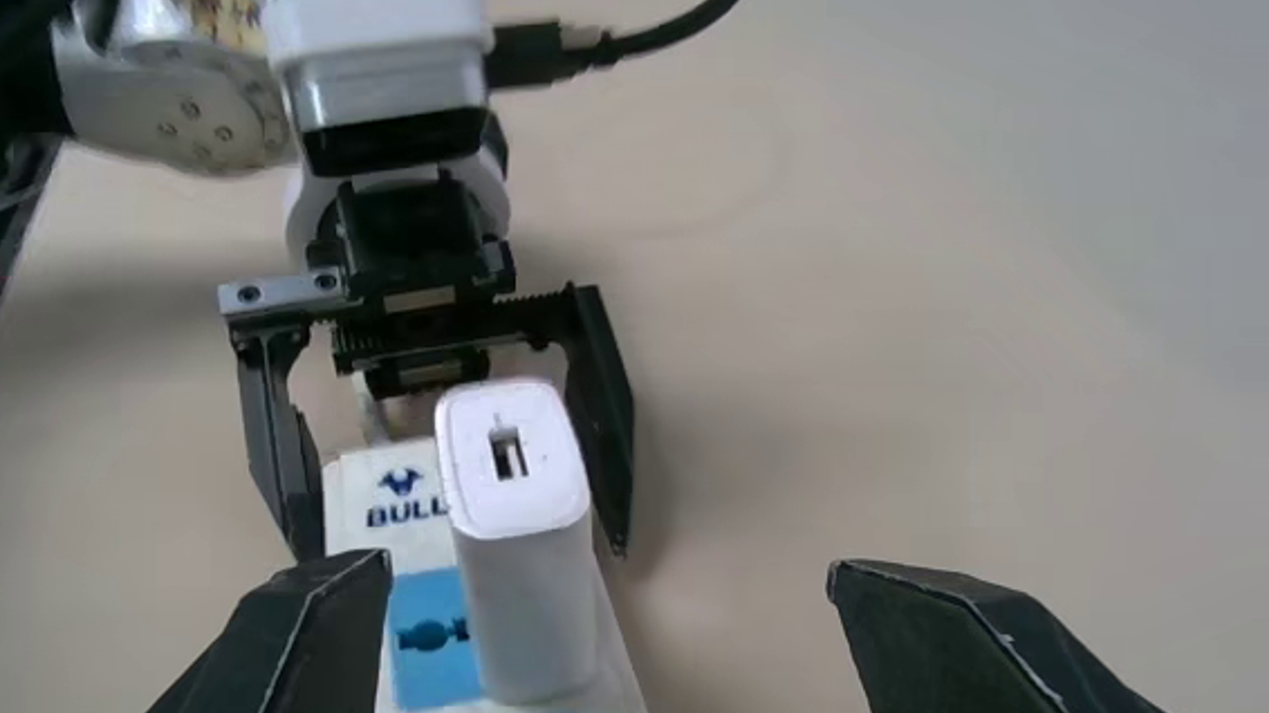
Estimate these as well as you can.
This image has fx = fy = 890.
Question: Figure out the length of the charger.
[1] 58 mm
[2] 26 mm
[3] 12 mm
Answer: [1] 58 mm

